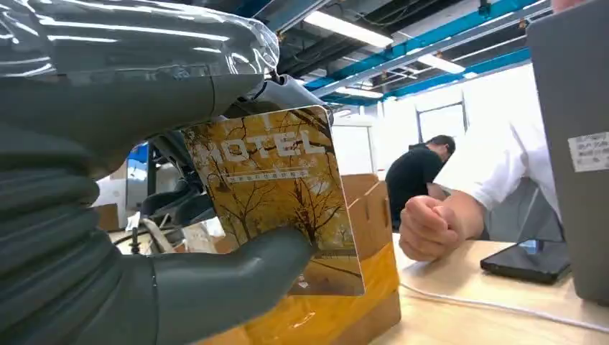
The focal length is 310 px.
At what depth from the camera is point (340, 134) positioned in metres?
0.598

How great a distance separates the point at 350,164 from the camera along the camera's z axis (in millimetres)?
610
